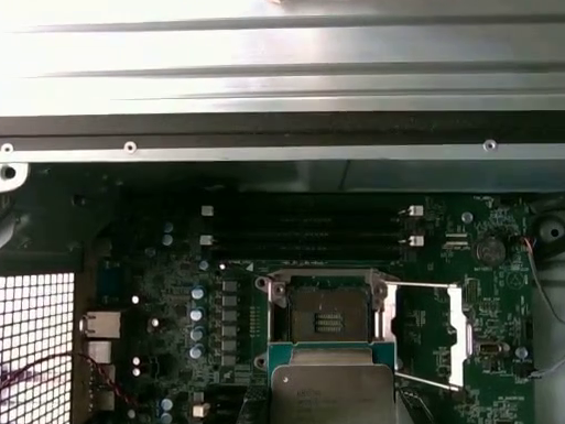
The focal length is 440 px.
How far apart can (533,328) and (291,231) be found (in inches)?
7.48

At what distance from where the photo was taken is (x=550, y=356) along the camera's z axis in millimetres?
302

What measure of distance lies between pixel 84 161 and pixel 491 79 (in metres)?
0.30

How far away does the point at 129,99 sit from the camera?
35.4 cm

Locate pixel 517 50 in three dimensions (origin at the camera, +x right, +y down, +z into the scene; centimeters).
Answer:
(18.1, -12.5, 33.1)

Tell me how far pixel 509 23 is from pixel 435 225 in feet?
0.56

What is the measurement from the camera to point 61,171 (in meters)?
0.22

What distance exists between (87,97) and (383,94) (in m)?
0.23

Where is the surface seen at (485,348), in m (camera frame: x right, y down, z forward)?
(0.136, 0.092, 0.283)

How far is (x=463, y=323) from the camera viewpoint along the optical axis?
0.798ft

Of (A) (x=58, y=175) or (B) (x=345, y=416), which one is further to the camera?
(A) (x=58, y=175)

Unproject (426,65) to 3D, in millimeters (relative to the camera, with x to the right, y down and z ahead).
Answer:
(112, -113, 336)

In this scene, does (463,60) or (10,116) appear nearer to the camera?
(10,116)

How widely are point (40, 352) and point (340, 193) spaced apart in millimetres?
212

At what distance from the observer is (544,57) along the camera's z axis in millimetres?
328

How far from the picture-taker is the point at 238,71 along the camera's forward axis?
1.144 feet

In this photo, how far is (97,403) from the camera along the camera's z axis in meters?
0.29

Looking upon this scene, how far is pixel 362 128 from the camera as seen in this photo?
16.5 centimetres

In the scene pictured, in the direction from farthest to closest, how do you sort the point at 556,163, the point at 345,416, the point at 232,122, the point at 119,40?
the point at 119,40
the point at 556,163
the point at 232,122
the point at 345,416

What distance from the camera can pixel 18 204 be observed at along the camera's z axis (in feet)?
0.63

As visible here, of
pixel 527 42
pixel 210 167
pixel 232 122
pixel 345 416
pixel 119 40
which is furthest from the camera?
pixel 119 40

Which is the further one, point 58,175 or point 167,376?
point 167,376

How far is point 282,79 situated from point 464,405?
10.77 inches
